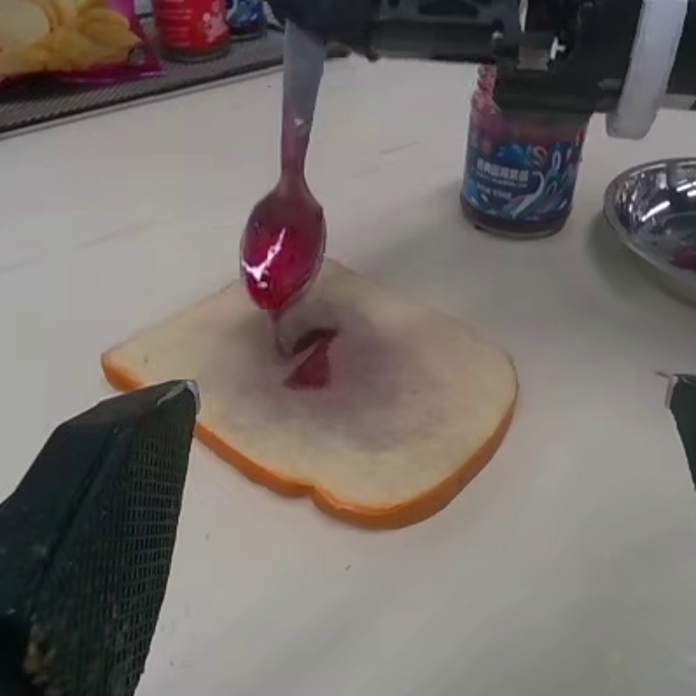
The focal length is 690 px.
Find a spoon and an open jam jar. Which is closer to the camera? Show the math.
Spoon: at (289, 182), depth: about 22.3 cm
Open jam jar: at (525, 163), depth: about 32.7 cm
Comparison: 22.3 < 32.7
Closer: spoon
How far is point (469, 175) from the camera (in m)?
0.349
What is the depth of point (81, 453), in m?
0.073
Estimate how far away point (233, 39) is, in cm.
58.2
